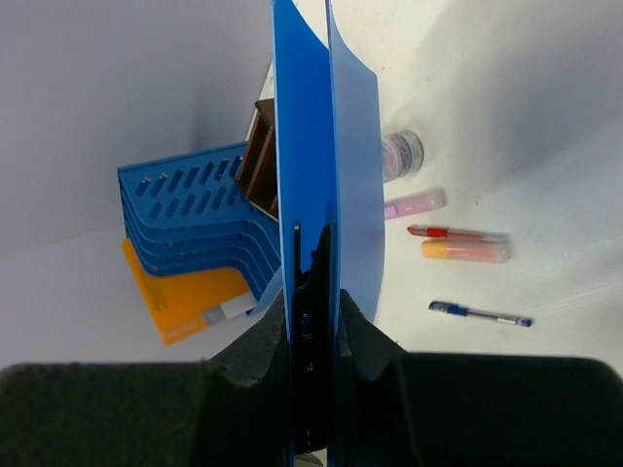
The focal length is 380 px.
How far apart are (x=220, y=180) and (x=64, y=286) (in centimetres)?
48.9

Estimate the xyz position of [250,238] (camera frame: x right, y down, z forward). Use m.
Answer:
(-0.125, 0.005, 0.728)

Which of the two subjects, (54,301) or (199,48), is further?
(54,301)

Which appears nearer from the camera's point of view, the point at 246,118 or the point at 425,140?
the point at 425,140

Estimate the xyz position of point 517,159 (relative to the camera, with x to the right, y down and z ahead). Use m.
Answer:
(0.207, -0.079, 0.391)

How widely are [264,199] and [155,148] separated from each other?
279mm

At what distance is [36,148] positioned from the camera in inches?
24.39

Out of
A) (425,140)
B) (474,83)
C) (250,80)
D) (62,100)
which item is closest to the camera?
(474,83)

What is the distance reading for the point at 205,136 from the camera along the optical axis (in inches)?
31.63

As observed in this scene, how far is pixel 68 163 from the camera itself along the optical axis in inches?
26.89

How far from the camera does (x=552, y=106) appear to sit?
34.9cm

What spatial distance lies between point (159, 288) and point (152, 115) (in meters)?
0.330

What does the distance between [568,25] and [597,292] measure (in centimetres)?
24.5

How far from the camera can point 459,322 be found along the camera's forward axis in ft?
1.725

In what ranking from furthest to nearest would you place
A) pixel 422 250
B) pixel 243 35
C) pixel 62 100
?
pixel 243 35, pixel 62 100, pixel 422 250

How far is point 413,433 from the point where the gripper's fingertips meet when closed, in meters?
0.113

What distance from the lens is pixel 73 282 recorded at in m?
0.866

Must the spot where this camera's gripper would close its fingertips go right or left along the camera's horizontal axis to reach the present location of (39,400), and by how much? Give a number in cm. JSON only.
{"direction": "left", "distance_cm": 2.2}

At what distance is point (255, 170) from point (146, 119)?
0.812 feet

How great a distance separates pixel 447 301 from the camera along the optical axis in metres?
0.532

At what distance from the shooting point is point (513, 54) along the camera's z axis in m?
0.363

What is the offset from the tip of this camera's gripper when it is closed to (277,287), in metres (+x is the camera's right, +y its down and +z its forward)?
(-0.072, 0.075, 0.588)

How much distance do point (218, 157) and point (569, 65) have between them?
0.542 meters

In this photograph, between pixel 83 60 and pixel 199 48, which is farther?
pixel 199 48

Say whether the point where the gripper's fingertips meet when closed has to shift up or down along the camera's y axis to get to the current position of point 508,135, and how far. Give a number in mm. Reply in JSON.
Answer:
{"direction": "up", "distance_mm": 127}

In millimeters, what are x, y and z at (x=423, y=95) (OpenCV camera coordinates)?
(130, -169, 460)

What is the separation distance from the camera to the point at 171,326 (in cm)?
73.7
